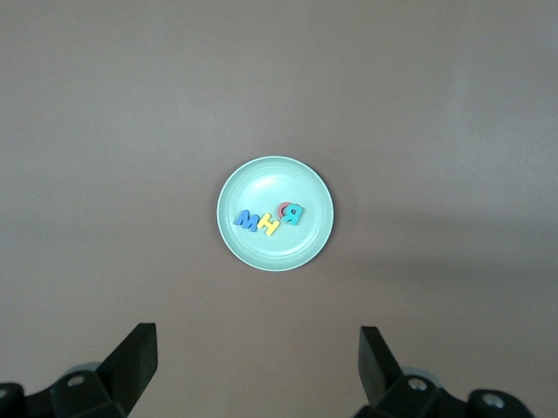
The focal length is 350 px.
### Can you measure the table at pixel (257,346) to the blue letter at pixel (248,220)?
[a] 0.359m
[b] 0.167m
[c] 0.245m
[c] 0.245m

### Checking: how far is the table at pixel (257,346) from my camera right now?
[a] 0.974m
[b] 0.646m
[b] 0.646m

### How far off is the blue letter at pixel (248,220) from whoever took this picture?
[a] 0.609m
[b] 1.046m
[a] 0.609m

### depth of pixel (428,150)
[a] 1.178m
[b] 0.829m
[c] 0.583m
[c] 0.583m

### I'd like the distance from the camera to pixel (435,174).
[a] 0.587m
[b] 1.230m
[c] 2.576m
[a] 0.587m

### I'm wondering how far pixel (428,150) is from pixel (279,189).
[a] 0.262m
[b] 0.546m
[a] 0.262m

